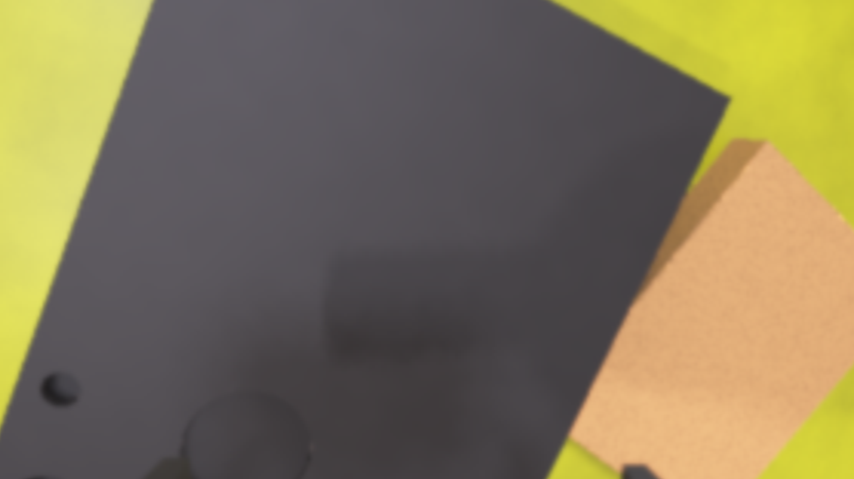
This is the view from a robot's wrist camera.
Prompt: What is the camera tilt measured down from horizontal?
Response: 75 degrees

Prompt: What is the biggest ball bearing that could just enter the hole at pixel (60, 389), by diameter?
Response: 11 millimetres

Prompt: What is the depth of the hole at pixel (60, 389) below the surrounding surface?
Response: 8 millimetres

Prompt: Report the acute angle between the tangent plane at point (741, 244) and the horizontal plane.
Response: 0 degrees

